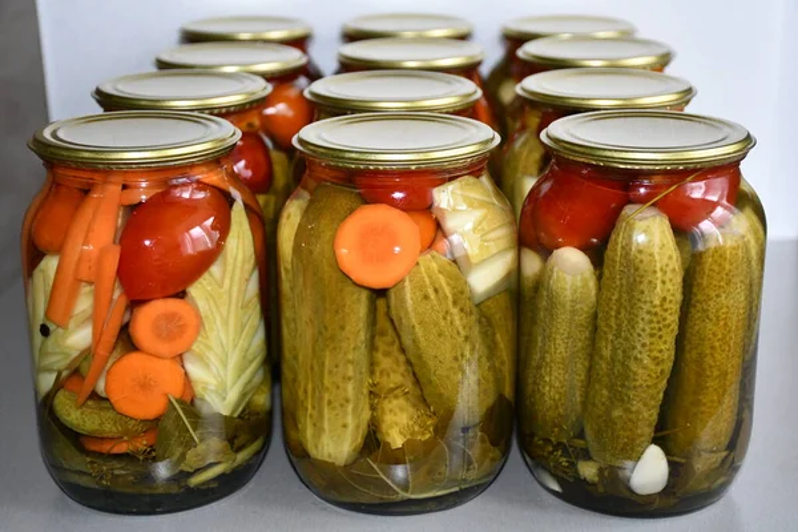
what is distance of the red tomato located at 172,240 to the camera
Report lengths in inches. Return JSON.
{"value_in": 29.1}

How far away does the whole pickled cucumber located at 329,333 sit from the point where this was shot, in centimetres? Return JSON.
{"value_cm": 74.7}

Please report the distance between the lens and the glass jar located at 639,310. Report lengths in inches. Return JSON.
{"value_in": 28.7}

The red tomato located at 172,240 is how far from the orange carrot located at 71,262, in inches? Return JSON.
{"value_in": 1.7}

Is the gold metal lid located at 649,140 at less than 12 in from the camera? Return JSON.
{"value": false}

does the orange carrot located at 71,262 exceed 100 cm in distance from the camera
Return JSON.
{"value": false}

